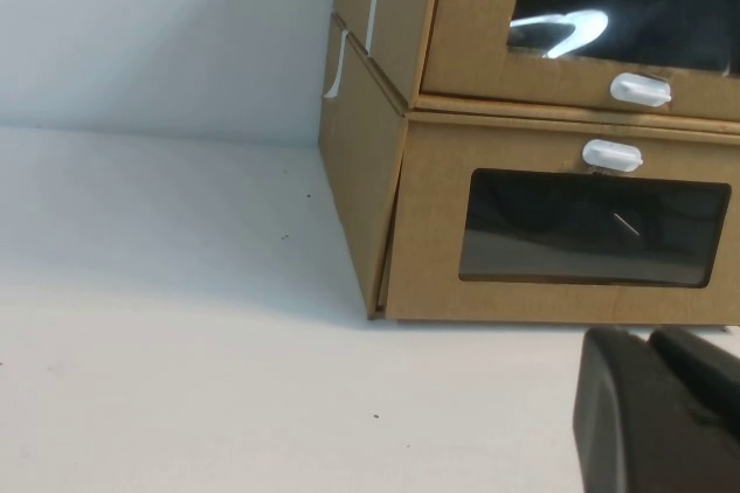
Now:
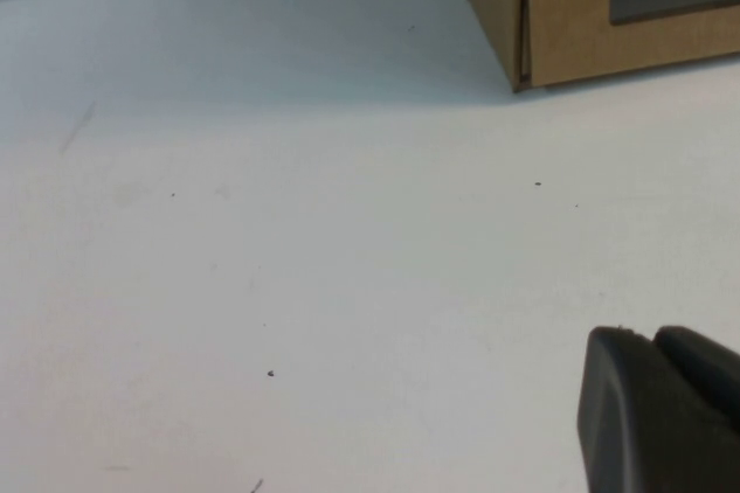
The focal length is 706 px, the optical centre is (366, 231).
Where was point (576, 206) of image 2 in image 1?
[407, 444]
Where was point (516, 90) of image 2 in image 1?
[370, 317]
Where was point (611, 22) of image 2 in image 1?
[460, 277]
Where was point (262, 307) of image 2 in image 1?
out of view
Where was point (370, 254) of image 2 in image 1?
[199, 462]
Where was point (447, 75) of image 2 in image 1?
[311, 289]
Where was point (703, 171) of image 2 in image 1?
[520, 429]
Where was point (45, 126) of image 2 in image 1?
out of view
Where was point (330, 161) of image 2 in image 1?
[180, 354]
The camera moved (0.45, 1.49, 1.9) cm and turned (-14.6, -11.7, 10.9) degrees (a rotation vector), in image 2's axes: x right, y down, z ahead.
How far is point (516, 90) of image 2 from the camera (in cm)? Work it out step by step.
In image 1: (370, 317)
Lens distortion: small
Without the rotation = (370, 317) rotated by (14.6, 11.7, -10.9) degrees = (516, 120)
Parallax in y = 120 - 90 = 30 px
Pixels from centre = 120 - 231 = -111 px
Depth = (focal length × move down - pixels from centre × move ahead) / parallax = (706 × 1.49 - (-111) × 1.9) / 30 = (1051.94 - (-210.9)) / 30 = 1262.84 / 30 = 42.1 cm
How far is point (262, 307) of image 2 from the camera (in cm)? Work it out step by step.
In image 1: out of view, so can't triangulate
Depth ≈ 31.4 cm
